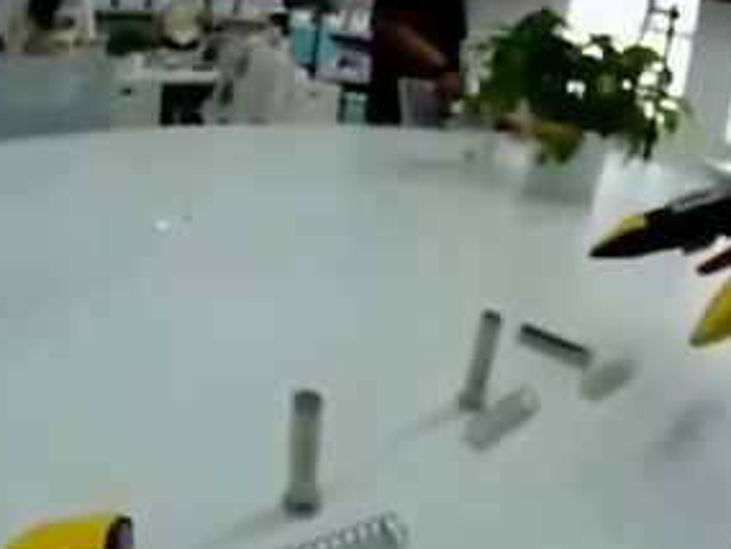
Prompt: Distance, the spot at pixel (193, 388) to the spot at pixel (621, 516), in inches?
Response: 9.2

Prompt: Compute the depth of the spot at pixel (193, 388) in camera coordinates. (Unit: inches)
Response: 11.4

Prompt: Which one is less deep in the scene, the spot at pixel (427, 224) or the spot at pixel (621, 516)?
Response: spot at pixel (621, 516)

Prompt: Along the viewing direction, how far away is the spot at pixel (432, 129), in inches?
Response: 60.3

Prompt: Which one is closer to the lens, the spot at pixel (498, 1) or the spot at pixel (293, 442), in this image?
Response: spot at pixel (293, 442)

Prompt: how far the spot at pixel (498, 1) from the spot at pixel (83, 468)
(Unit: inches)
Response: 234.6

Prompt: What depth does the camera see the spot at pixel (83, 468) at, in inches?
Response: 8.6

Prompt: How distant is the spot at pixel (432, 129) from the spot at pixel (427, 224), in inches?
Response: 38.0

